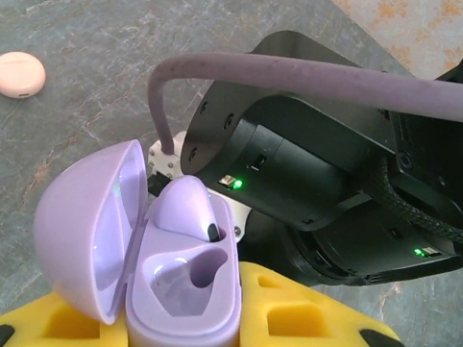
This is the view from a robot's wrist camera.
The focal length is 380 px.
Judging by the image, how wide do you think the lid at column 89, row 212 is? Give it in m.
0.019 m
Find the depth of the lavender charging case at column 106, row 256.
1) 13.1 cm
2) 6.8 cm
2) 6.8 cm
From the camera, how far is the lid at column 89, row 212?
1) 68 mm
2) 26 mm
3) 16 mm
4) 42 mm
1) 68 mm
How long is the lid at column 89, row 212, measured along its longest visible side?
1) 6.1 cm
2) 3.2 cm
2) 3.2 cm
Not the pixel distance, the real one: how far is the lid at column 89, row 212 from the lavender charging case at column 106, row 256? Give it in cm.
0.8 cm
